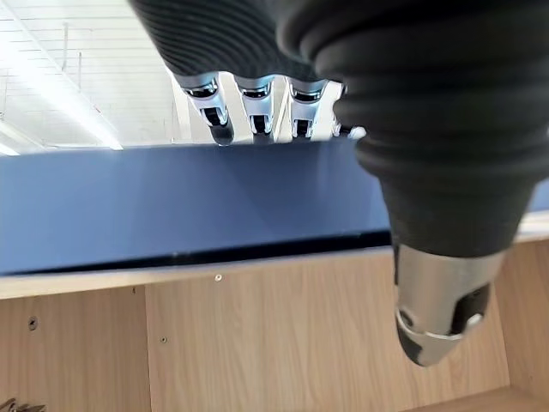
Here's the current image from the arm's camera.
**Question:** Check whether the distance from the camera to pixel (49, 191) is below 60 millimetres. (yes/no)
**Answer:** no

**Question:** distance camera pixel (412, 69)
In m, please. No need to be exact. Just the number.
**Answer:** 0.04

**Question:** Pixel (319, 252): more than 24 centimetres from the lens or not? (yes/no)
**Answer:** no

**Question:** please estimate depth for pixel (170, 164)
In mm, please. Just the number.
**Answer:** 106

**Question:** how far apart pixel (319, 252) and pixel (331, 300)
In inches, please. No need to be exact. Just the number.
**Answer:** 13

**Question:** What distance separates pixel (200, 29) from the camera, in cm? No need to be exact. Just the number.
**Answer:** 7

